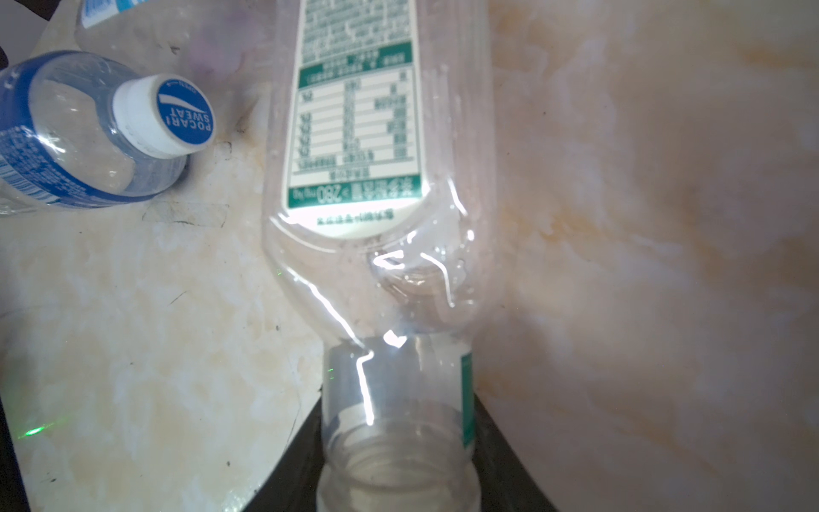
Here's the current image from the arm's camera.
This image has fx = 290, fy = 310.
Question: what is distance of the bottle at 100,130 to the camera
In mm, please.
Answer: 126 millimeters.

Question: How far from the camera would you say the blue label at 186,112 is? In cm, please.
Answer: 12.7 centimeters.

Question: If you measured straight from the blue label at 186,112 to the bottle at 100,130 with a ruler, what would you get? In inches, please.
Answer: 1.5 inches.

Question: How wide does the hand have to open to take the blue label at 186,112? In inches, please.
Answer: 0.8 inches.

